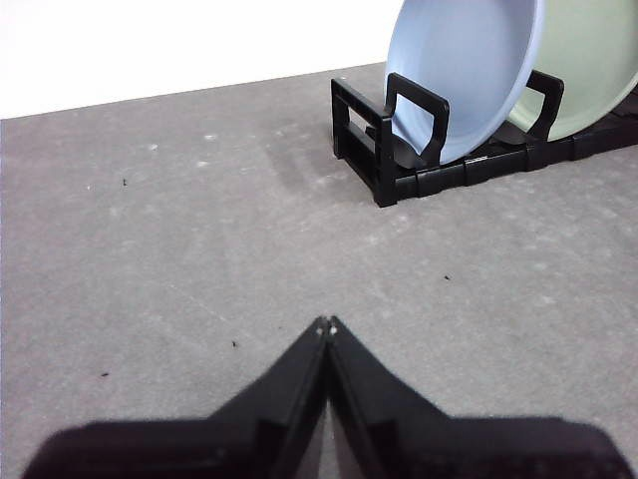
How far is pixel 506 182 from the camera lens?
411 mm

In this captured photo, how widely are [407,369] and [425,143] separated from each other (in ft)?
0.804

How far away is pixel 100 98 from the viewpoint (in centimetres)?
65.4

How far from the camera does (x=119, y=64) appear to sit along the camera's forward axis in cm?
64.0

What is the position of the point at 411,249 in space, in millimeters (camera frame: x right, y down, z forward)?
(63, 7, 338)

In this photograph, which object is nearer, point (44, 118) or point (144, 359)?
point (144, 359)

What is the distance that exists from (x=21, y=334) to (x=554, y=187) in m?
0.422

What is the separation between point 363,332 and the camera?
0.900 feet

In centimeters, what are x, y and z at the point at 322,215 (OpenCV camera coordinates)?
(-0.4, -2.1, 38.4)

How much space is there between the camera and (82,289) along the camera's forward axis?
0.320 m

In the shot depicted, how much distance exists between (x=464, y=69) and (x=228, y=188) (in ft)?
0.791

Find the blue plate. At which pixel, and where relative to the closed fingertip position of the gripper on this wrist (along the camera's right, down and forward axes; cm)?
(465, 71), offset (12.4, -17.8, 27.4)

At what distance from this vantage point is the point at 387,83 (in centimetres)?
45.1

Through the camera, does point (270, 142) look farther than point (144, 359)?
Yes

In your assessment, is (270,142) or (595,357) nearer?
(595,357)

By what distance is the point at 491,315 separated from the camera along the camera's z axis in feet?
0.916

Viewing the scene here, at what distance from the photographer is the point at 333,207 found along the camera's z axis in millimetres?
394

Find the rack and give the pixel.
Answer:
[399,169]

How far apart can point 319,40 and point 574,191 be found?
1.569 feet
